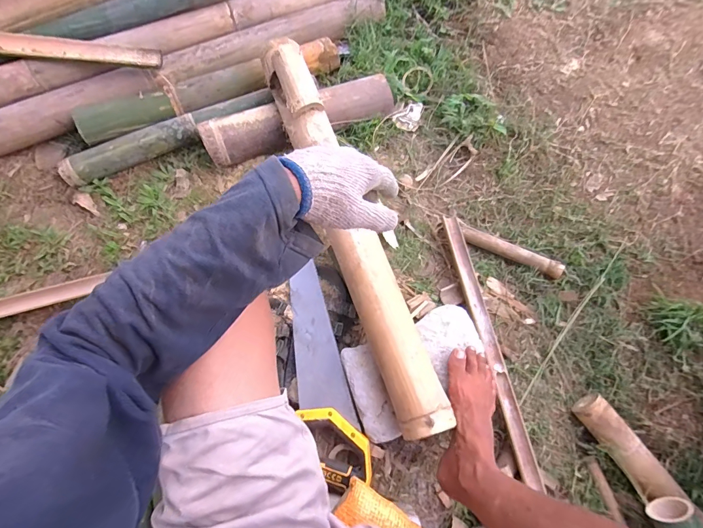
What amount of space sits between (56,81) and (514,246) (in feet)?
3.554

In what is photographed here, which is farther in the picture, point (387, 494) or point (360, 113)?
point (360, 113)

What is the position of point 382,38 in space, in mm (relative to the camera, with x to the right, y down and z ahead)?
(82, -596, 976)

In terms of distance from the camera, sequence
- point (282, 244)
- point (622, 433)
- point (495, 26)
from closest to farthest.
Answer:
1. point (282, 244)
2. point (622, 433)
3. point (495, 26)

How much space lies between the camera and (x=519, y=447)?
69.1 centimetres

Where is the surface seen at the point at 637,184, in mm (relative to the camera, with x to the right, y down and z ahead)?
(618, -172, 797)

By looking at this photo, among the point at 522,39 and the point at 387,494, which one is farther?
the point at 522,39

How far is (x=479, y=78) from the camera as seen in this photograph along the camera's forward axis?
0.901m

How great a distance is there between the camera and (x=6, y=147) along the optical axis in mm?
828

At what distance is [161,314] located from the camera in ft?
1.007

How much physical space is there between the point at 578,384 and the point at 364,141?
2.311ft

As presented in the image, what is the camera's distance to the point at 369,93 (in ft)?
2.780

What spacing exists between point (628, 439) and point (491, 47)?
0.915 metres

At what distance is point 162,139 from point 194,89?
0.467ft

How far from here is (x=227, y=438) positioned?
0.372 meters

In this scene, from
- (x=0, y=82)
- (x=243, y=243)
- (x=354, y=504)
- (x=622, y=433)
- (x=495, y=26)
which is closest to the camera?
(x=243, y=243)

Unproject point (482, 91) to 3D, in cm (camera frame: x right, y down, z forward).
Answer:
(31.9, -42.0, 89.6)

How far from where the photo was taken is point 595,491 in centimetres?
69.9

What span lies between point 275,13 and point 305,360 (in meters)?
0.842

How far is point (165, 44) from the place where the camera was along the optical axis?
0.847 metres

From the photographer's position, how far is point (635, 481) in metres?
0.656

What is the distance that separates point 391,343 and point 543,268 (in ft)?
1.336
